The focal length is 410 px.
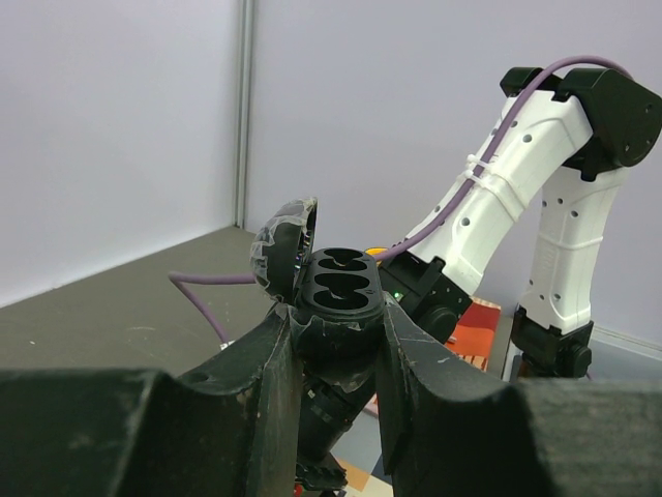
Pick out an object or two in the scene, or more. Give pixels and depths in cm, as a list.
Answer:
- open charging case (339, 278): 13.1 cm

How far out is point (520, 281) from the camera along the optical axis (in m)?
0.83

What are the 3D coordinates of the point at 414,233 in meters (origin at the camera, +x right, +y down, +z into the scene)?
(0.071, -0.014, 0.370)

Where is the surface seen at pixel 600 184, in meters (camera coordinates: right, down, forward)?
(0.254, -0.062, 0.384)

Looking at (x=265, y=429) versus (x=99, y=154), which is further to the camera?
(x=99, y=154)

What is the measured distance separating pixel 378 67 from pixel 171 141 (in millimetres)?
461

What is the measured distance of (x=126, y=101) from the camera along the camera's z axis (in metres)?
0.74

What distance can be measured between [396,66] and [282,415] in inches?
33.25

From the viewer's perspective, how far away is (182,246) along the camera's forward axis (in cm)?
90.5

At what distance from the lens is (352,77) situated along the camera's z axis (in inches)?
33.97

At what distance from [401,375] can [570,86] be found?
0.34 metres

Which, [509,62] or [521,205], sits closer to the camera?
[521,205]

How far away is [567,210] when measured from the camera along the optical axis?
413 mm

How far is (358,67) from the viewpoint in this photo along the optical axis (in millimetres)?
852

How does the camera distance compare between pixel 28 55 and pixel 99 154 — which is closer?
pixel 28 55

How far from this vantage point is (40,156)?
2.089 feet

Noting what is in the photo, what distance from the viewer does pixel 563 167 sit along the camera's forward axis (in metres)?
0.40

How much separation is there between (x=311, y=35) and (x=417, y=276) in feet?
2.43
